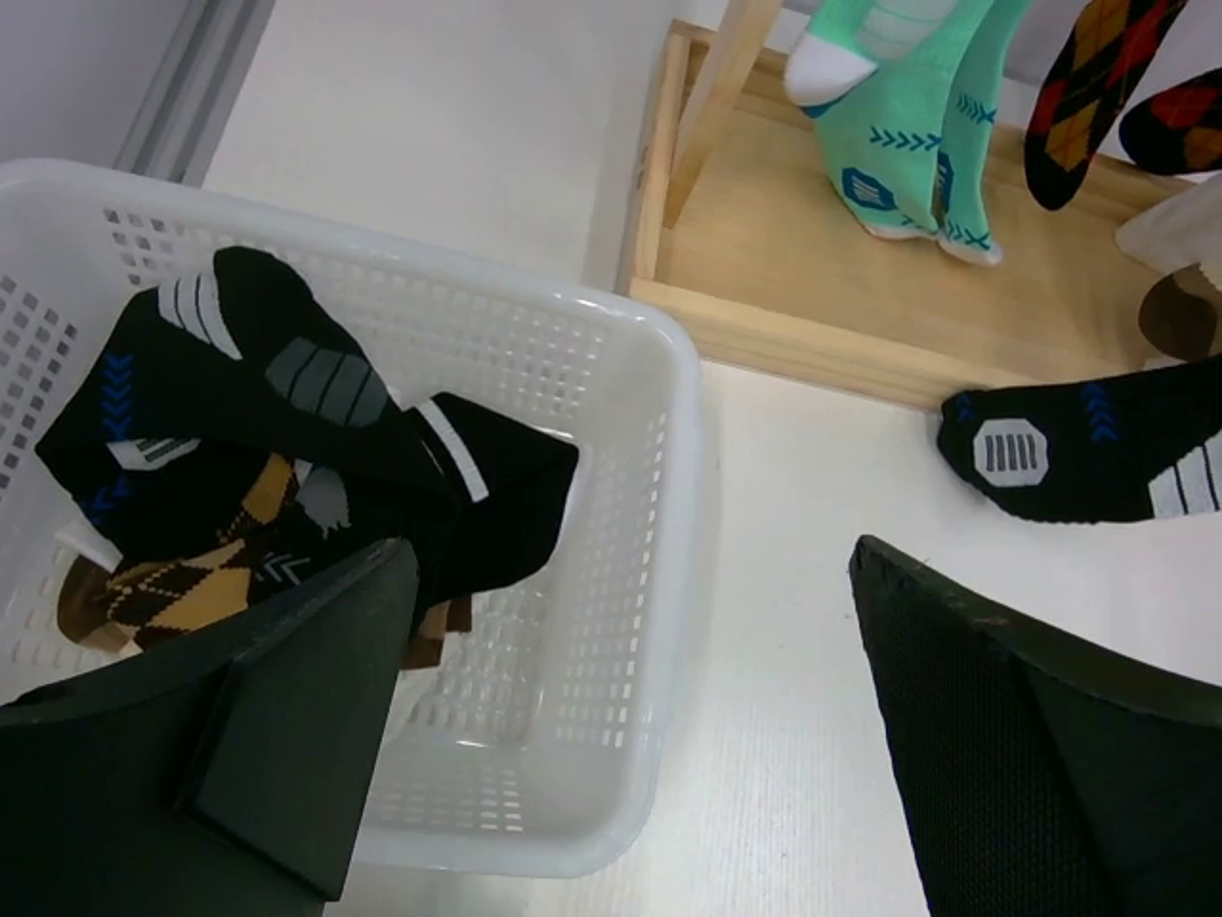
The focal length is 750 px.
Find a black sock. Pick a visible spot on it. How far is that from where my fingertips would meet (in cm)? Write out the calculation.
Where the fingertips would meet: at (625, 556), depth ~ 14.9 cm
Black sock: at (1121, 447), depth ~ 40.3 cm
Forward = object depth - fingertip depth = 40.3 - 14.9 = 25.4 cm
Right of the fingertips ~ 27.2 cm
Down from the fingertips ~ -2.6 cm
Distance = sqrt(forward**2 + right**2 + down**2) = sqrt(25.4**2 + 27.2**2 + (-2.6)**2) = 37.3 cm
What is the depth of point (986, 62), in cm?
44.5
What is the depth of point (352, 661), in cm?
11.8
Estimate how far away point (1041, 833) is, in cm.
7.8
